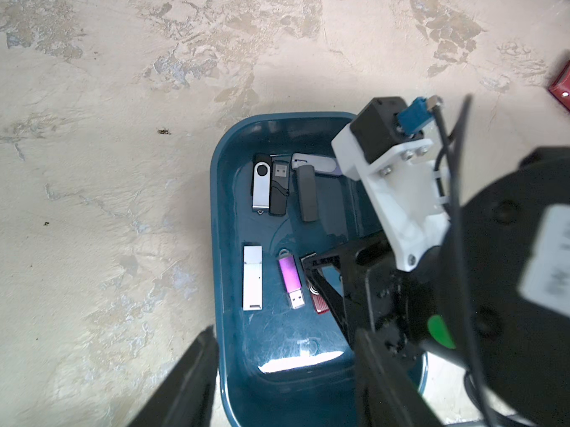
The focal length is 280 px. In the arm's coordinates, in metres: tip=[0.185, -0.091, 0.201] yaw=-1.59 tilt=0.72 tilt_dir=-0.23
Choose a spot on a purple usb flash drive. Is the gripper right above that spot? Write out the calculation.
Purple usb flash drive: at (286, 258)
Going straight down, the gripper lands at: (258, 289)
Error right in the picture ~ 0.026 m
Error up in the picture ~ 0.027 m
Picture right, in the arm's axes = (cos(yaw), sin(yaw)) = (cos(-1.59), sin(-1.59)) = (-0.019, -1.000)
Picture up, in the arm's axes = (-sin(yaw), cos(yaw)) = (1.000, -0.019)
Move = error right * picture right + error up * picture up = 0.026 * (-0.019, -1.000) + 0.027 * (1.000, -0.019) = (0.027, -0.027) m
Goal = tip + move = (0.185, -0.091) + (0.027, -0.027) = (0.212, -0.118) m
Length of the move = sqrt(0.027**2 + (-0.027)**2) = 0.038 m
Lined up (within 0.02 m)? 0.038 >= 0.02, so no
